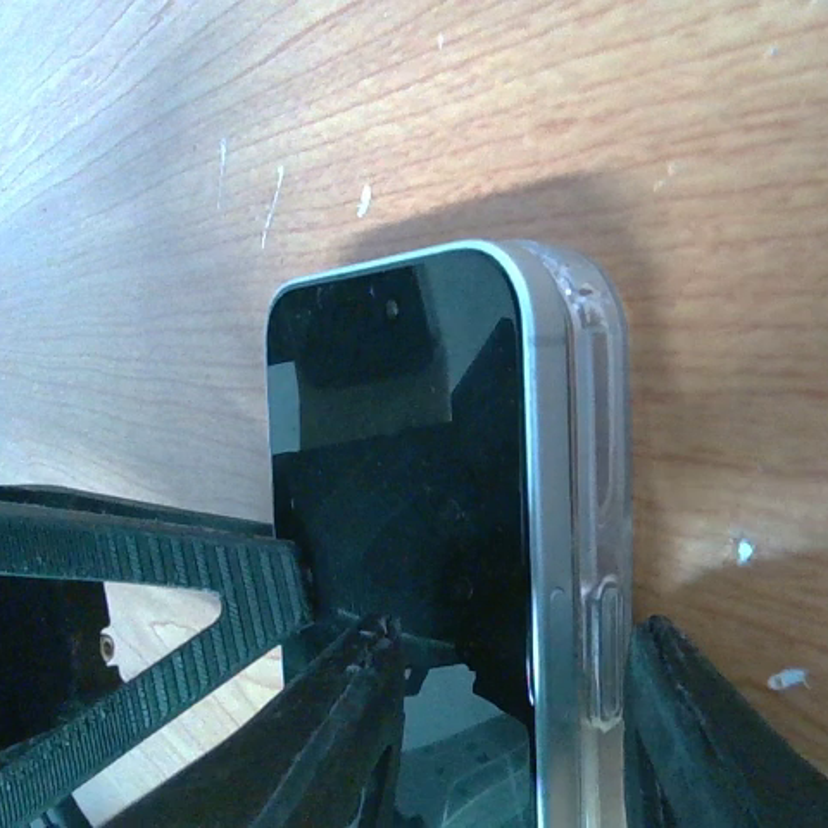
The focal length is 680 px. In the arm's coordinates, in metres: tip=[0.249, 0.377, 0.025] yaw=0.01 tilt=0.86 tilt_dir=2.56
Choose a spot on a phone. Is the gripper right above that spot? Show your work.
Phone: at (449, 380)
Going straight down, the gripper lands at: (518, 640)
Offset right in the picture ≈ -0.006 m
Offset up in the picture ≈ 0.037 m
Picture right, in the arm's axes = (cos(yaw), sin(yaw)) = (cos(0.01), sin(0.01)) = (1.000, 0.010)
Picture up, in the arm's axes = (-sin(yaw), cos(yaw)) = (-0.010, 1.000)
Move = offset right * picture right + offset up * picture up = -0.006 * (1.000, 0.010) + 0.037 * (-0.010, 1.000) = (-0.006, 0.037) m
New position = tip + move = (0.249, 0.377) + (-0.006, 0.037) = (0.243, 0.414) m
Length of the move = sqrt((-0.006)^2 + 0.037^2) = 0.037 m
Lined up (within 0.02 m)? 0.037 >= 0.02, so no
